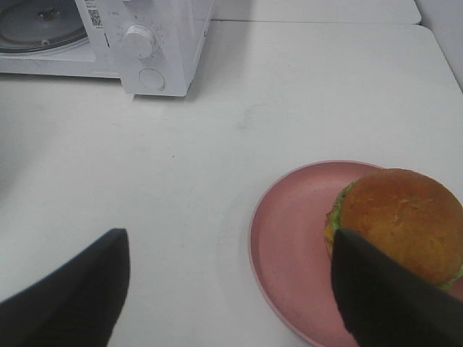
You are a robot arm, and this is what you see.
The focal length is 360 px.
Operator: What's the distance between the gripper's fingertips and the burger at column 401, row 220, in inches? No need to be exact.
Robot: 8
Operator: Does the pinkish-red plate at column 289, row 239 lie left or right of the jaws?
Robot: right
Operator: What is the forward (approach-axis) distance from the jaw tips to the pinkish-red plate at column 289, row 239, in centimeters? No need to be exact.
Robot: 21
